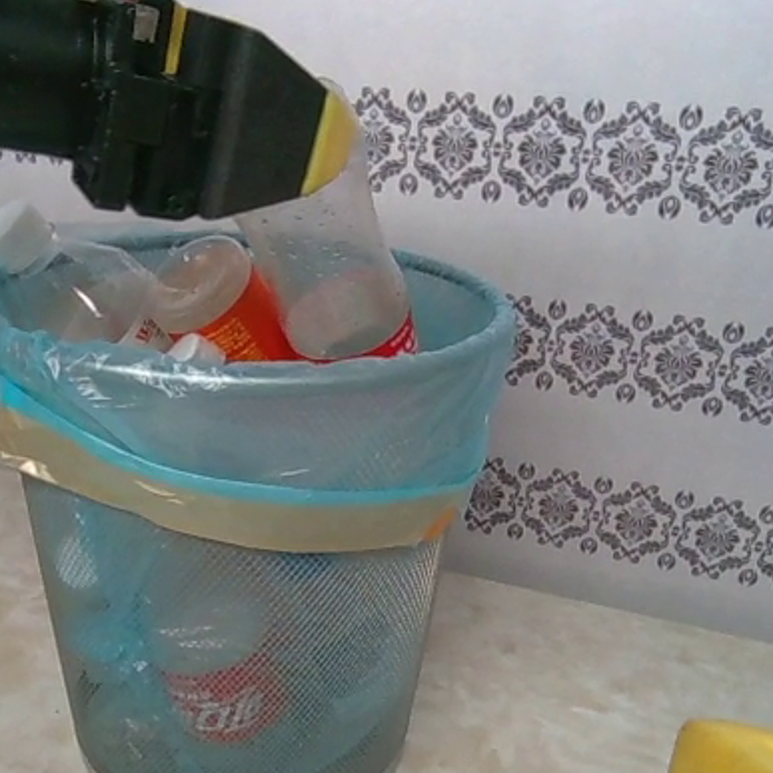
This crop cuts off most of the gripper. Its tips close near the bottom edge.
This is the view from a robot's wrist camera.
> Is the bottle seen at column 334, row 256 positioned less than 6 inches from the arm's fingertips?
No
